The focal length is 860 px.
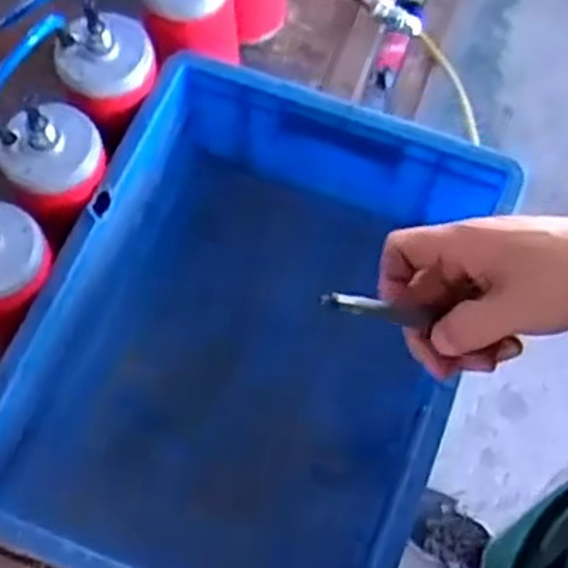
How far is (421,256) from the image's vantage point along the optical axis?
503 millimetres

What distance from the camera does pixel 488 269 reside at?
483 millimetres

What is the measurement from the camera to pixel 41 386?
659 millimetres

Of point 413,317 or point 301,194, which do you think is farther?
point 301,194

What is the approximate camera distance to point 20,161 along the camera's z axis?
0.626 m

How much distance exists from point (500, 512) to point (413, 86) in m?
0.813

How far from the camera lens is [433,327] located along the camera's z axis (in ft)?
1.640

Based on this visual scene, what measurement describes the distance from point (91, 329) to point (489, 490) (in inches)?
37.74

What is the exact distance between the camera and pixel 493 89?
1714 millimetres

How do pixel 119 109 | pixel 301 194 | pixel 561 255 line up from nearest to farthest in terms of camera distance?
1. pixel 561 255
2. pixel 119 109
3. pixel 301 194

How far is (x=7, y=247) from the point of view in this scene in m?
0.593

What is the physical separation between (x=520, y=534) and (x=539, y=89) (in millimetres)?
1364

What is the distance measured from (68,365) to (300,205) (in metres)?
0.245

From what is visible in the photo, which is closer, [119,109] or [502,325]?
[502,325]

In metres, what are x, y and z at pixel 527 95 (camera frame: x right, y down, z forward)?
(0.475, -0.365, 1.728)

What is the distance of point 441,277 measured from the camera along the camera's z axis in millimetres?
502

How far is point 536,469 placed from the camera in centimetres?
151.7

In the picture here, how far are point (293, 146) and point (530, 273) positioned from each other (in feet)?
1.044

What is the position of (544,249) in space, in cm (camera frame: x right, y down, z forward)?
(13.9, -1.8, 46.6)

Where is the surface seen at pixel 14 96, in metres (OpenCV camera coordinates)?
(-0.245, -0.169, 0.793)

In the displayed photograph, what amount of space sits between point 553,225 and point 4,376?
0.367 meters

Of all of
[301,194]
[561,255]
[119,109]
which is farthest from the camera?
[301,194]

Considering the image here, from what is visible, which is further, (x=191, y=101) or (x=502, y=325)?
(x=191, y=101)
